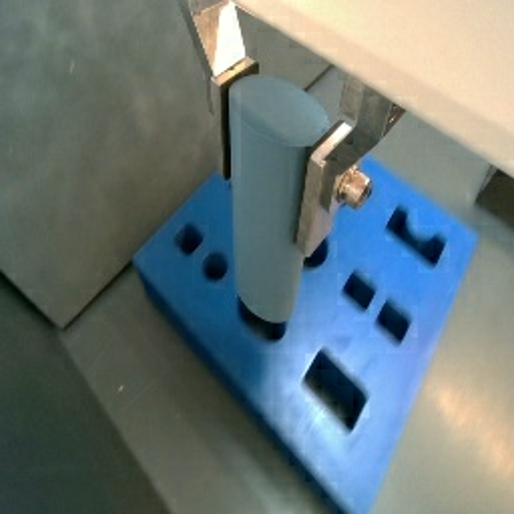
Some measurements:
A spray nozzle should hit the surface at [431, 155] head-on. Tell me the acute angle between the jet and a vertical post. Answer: 0 deg.
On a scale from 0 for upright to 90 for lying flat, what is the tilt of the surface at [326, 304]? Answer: 89 deg.
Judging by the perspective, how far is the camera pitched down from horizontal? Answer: 56 deg.
